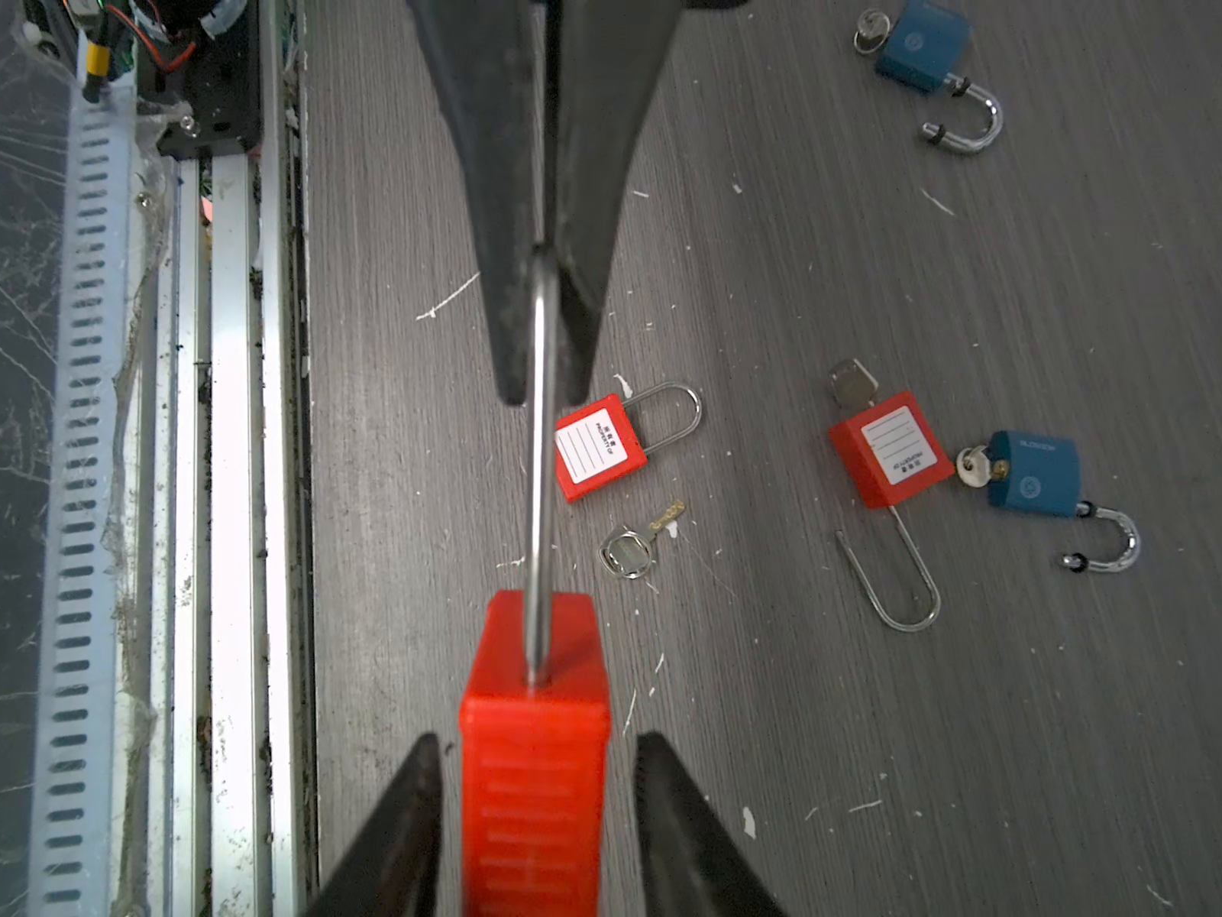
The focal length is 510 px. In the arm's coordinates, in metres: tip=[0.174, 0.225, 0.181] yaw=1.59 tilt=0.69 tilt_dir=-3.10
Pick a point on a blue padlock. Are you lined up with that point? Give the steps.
Blue padlock: pixel (1027, 466)
Spot straight below the gripper: (538, 754)
Offset right in the picture ≈ 0.246 m
Offset up in the picture ≈ 0.080 m
Picture right, in the arm's axes = (cos(yaw), sin(yaw)) = (cos(1.59), sin(1.59)) = (-0.019, 1.000)
Picture up, in the arm's axes = (-sin(yaw), cos(yaw)) = (-1.000, -0.019)
Move = offset right × picture right + offset up × picture up = 0.246 × (-0.019, 1.000) + 0.080 × (-1.000, -0.019) = (-0.085, 0.244) m
New position = tip + move = (0.174, 0.225) + (-0.085, 0.244) = (0.089, 0.469) m
Length of the move = √((-0.085)² + 0.244²) = 0.258 m
Lined up (within 0.02 m)? 0.258 ≥ 0.02, so no
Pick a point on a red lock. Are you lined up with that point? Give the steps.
Red lock: pixel (599, 450)
Spot straight below the gripper: (538, 754)
Offset right in the picture ≈ 0.028 m
Offset up in the picture ≈ 0.089 m
Picture right, in the arm's axes = (cos(yaw), sin(yaw)) = (cos(1.59), sin(1.59)) = (-0.019, 1.000)
Picture up, in the arm's axes = (-sin(yaw), cos(yaw)) = (-1.000, -0.019)
Move = offset right × picture right + offset up × picture up = 0.028 × (-0.019, 1.000) + 0.089 × (-1.000, -0.019) = (-0.090, 0.026) m
New position = tip + move = (0.174, 0.225) + (-0.090, 0.026) = (0.084, 0.251) m
Length of the move = √((-0.090)² + 0.026²) = 0.094 m
Lined up (within 0.02 m)? 0.094 ≥ 0.02, so no
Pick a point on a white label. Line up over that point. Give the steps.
White label: pixel (894, 434)
Spot straight below the gripper: (538, 754)
Offset right in the picture ≈ 0.177 m
Offset up in the picture ≈ 0.096 m
Picture right, in the arm's axes = (cos(yaw), sin(yaw)) = (cos(1.59), sin(1.59)) = (-0.019, 1.000)
Picture up, in the arm's axes = (-sin(yaw), cos(yaw)) = (-1.000, -0.019)
Move = offset right × picture right + offset up × picture up = 0.177 × (-0.019, 1.000) + 0.096 × (-1.000, -0.019) = (-0.099, 0.175) m
New position = tip + move = (0.174, 0.225) + (-0.099, 0.175) = (0.075, 0.400) m
Length of the move = √((-0.099)² + 0.175²) = 0.201 m
Lined up already (within 0.02 m)? 0.201 ≥ 0.02, so no
